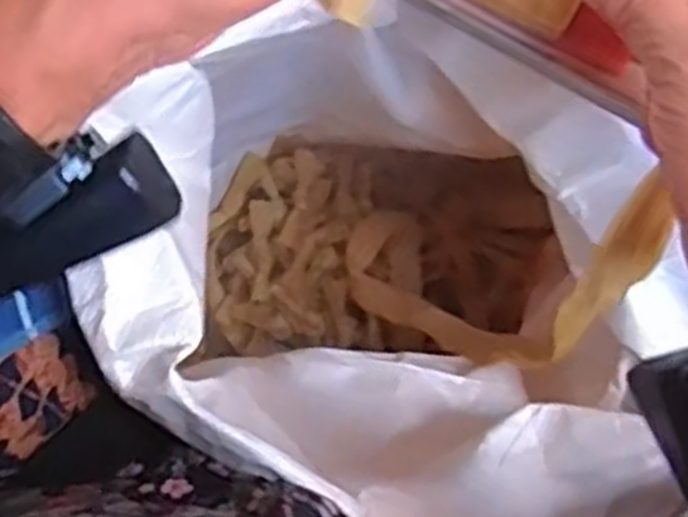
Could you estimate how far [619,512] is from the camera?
498 millimetres

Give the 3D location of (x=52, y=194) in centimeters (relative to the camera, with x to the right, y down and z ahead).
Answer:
(-9.2, -2.0, 29.0)

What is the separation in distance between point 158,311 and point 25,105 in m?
0.160

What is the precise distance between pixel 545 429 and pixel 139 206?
290 mm

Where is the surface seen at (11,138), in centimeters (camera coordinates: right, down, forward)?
(-9.3, -3.4, 25.9)

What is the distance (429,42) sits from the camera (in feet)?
1.514

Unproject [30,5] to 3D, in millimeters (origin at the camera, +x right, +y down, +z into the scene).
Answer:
(-83, -67, 240)

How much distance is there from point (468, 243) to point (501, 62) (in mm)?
330

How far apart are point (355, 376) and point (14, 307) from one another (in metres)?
0.227

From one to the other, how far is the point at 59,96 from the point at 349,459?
0.309 m

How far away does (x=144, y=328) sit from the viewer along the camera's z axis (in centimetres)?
40.0

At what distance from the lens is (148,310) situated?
1.321ft

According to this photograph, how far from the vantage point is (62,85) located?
258 mm

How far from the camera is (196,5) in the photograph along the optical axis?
0.256 m

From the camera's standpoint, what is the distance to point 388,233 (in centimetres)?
74.2

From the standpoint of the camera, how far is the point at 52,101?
10.29 inches

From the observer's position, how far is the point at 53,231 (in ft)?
0.974
